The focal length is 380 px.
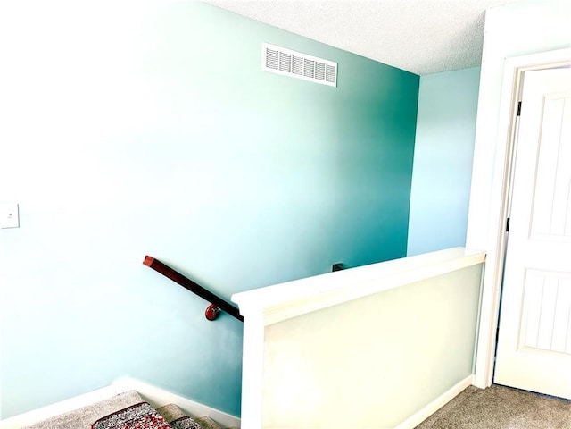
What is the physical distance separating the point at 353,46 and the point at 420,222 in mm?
1876

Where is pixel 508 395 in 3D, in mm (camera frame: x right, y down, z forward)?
(1359, 1099, 2314)

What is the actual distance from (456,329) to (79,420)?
2105 mm

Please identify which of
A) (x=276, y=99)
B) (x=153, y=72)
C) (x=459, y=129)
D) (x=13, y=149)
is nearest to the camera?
(x=13, y=149)

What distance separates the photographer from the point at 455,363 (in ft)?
7.50

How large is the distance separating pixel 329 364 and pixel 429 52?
2671 mm

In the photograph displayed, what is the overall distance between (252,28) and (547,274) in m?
2.40

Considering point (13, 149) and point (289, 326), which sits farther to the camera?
point (13, 149)

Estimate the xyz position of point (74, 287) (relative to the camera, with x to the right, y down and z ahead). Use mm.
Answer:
(-1092, 376, 1969)

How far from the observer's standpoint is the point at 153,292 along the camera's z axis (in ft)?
7.39

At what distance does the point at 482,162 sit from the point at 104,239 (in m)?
2.27

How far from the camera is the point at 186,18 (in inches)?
88.4

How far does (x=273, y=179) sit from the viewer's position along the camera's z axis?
2.78 metres

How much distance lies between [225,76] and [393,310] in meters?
1.73

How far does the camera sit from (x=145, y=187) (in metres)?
2.17

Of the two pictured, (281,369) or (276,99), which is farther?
(276,99)

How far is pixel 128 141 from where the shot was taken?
2.09 meters

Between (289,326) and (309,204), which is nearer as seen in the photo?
(289,326)

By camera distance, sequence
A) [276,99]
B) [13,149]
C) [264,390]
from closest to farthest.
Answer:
[264,390] → [13,149] → [276,99]

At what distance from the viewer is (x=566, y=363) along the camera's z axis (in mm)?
2236

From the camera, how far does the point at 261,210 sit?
2734 millimetres

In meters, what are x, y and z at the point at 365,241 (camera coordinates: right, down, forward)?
(0.75, 0.25, 3.55)

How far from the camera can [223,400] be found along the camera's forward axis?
8.73ft
